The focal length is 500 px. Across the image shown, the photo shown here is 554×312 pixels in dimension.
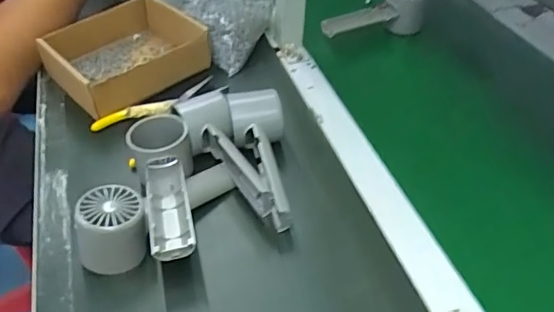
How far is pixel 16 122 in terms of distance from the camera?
0.80 meters

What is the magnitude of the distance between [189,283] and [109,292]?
6.6 cm

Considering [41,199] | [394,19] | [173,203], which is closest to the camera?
[173,203]

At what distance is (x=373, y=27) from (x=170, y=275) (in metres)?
0.45

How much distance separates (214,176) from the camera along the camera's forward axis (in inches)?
19.48

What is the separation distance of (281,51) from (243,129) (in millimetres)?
192

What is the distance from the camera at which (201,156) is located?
0.51m

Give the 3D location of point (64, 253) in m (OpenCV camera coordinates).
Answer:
(-0.186, 0.085, 0.433)

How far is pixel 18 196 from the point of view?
75.8cm

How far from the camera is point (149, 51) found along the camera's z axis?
2.221 feet

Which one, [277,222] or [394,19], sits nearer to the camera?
[277,222]

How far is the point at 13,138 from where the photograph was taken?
81.6 centimetres

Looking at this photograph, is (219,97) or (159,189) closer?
(159,189)

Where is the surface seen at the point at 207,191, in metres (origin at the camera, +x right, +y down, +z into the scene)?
(-0.068, 0.034, 0.485)

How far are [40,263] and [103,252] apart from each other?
0.08 metres

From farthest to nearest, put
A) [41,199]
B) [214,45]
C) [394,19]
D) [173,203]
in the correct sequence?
[394,19] → [214,45] → [41,199] → [173,203]

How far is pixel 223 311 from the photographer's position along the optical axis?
0.42m

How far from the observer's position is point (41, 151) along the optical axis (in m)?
0.53

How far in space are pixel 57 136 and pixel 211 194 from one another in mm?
206

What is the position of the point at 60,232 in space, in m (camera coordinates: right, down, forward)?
(-0.196, 0.069, 0.448)

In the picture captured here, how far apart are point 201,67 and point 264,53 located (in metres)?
0.09

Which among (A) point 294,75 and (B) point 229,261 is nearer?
(B) point 229,261

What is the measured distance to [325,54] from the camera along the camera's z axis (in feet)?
2.31
